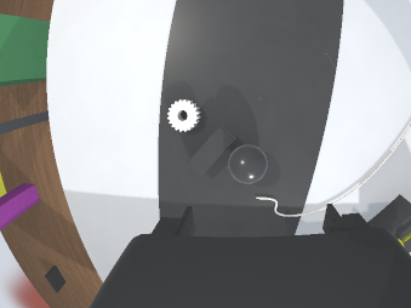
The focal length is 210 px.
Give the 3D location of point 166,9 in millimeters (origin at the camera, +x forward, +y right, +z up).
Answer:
(245, -64, 205)

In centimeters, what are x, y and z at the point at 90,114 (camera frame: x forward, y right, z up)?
(31.2, -19.5, 6.8)

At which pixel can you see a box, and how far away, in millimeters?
(400, 222), 203 millimeters

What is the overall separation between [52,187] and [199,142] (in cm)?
203.7

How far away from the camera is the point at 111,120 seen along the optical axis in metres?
0.31

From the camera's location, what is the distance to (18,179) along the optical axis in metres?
1.78

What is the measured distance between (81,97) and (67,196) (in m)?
0.21

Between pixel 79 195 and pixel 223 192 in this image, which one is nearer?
pixel 223 192

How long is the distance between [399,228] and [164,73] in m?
0.42

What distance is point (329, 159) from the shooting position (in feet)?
0.84

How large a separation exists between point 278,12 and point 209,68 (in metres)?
0.12

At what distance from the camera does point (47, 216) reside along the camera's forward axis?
5.907 feet

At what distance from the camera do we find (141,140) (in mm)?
305

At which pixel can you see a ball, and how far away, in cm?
(248, 164), 23.1 cm

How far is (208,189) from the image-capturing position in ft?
0.99

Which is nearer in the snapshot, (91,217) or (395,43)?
(395,43)

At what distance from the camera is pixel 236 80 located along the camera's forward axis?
25.4 cm

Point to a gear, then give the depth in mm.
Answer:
(177, 115), 268 mm

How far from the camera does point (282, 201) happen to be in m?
0.29
